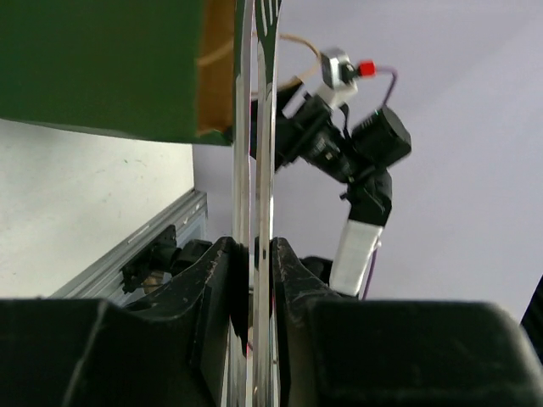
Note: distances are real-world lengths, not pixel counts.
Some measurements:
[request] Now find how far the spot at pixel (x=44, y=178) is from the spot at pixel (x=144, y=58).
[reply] About 28 centimetres.
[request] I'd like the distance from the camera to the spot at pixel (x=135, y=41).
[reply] 31 centimetres from the camera.
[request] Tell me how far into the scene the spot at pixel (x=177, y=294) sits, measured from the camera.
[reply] The camera is 8 centimetres from the spot at pixel (x=177, y=294).
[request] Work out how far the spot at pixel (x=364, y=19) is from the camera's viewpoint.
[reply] I'd estimate 72 centimetres.
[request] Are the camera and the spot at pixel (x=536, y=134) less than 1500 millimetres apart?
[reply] yes
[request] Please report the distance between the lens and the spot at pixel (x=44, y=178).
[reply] Its depth is about 47 centimetres.
